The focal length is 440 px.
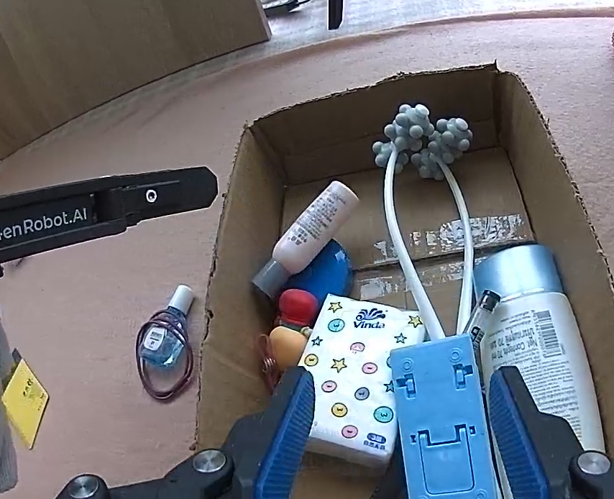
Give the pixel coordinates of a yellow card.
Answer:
(24, 400)

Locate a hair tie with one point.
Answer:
(167, 339)

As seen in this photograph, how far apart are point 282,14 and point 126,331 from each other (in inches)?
16.68

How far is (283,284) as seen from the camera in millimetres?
239

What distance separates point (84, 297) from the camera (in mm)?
345

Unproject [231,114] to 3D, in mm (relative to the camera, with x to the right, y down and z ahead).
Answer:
(-74, -125, 402)

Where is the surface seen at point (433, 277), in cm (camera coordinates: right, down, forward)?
(6.9, 1.5, 23.4)

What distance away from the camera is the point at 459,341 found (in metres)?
0.17

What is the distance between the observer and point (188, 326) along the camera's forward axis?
0.931 ft

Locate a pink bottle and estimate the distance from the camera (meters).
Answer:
[315,231], 0.233 meters

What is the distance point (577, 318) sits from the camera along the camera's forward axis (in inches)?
6.49

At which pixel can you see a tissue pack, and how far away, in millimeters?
(354, 367), 190 millimeters

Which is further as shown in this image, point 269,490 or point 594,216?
point 594,216

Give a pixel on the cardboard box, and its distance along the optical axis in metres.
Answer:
[541, 137], 0.193 metres

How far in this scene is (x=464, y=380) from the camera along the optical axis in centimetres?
16.1

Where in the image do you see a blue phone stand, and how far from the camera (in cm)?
(444, 425), 15.9 cm

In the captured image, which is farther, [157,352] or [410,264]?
[157,352]

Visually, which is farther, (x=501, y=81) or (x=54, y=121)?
(x=54, y=121)

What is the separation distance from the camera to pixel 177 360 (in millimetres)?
272

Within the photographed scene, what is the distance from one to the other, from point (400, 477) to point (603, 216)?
0.19 metres

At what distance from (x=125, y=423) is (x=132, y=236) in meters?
0.16

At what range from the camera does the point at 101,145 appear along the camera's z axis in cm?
48.3

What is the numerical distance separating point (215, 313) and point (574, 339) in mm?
161
